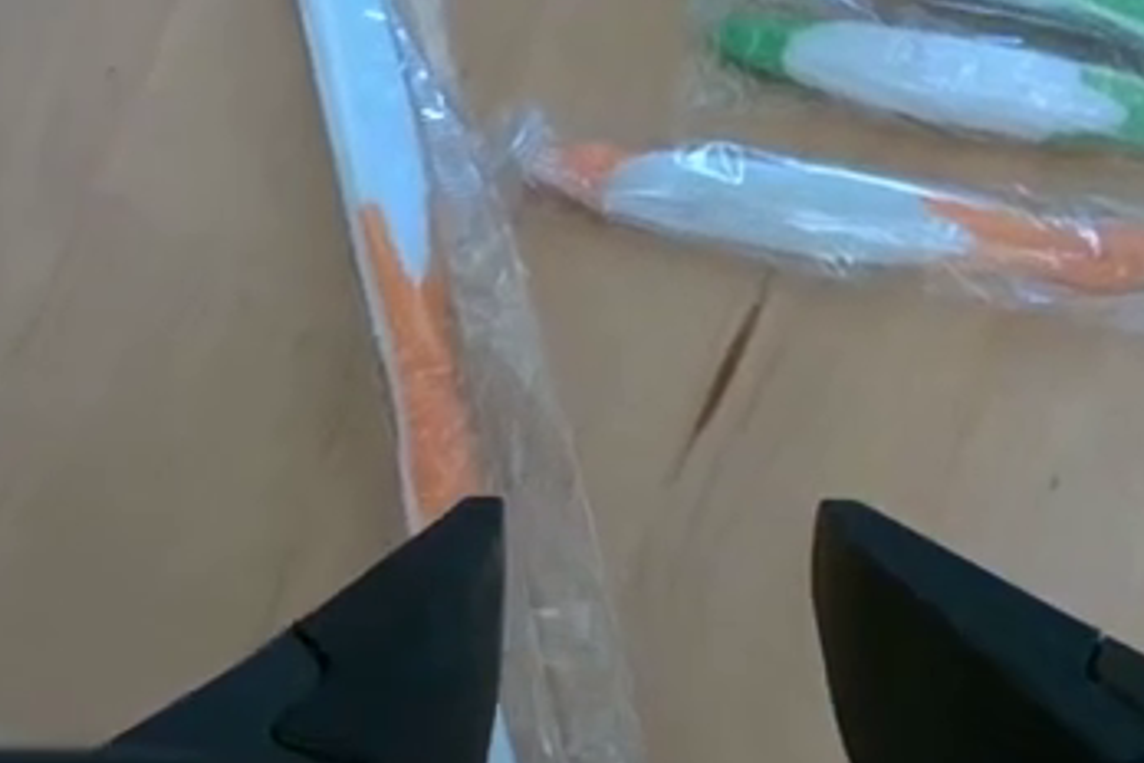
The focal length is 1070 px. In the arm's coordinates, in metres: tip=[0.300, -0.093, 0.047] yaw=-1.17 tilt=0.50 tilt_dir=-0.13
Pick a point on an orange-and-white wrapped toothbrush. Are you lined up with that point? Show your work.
Orange-and-white wrapped toothbrush: at (389, 251)
Going straight down, the gripper lands at: (533, 512)
Error right in the picture ≈ -0.023 m
Error up in the picture ≈ 0.038 m
Picture right, in the arm's axes = (cos(yaw), sin(yaw)) = (cos(-1.17), sin(-1.17)) = (0.390, -0.921)
Picture up, in the arm's axes = (-sin(yaw), cos(yaw)) = (0.921, 0.390)
Move = error right * picture right + error up * picture up = -0.023 * (0.390, -0.921) + 0.038 * (0.921, 0.390) = (0.026, 0.036) m
Target = tip + move = (0.300, -0.093) + (0.026, 0.036) = (0.326, -0.057) m
Distance to move = sqrt(0.026^2 + 0.036^2) = 0.044 m
Lined up (within 0.02 m)? 0.044 >= 0.02, so no
